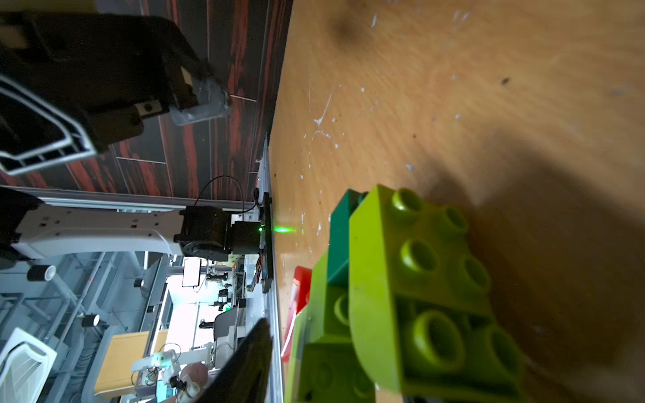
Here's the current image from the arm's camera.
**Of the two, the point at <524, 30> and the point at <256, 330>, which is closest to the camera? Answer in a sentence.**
The point at <524, 30> is the nearer one.

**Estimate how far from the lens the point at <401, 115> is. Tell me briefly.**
Roughly 4.3 inches.

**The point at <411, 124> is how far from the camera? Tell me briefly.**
Looks like 4.1 inches.

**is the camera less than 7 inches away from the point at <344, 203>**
yes

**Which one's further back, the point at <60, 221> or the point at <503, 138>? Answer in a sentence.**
The point at <60, 221> is the farther one.

